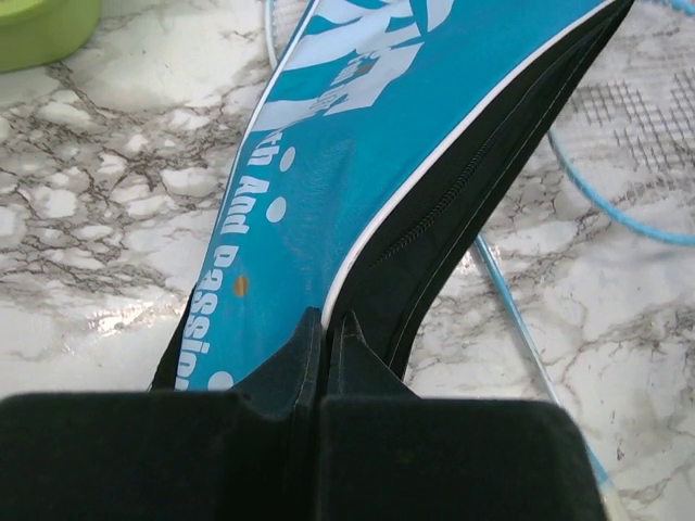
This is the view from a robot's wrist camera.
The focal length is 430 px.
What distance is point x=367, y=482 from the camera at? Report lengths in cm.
3.0 cm

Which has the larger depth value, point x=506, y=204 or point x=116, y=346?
point x=506, y=204

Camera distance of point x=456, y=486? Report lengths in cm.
3.0 cm

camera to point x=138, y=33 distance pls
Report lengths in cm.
32.6 cm

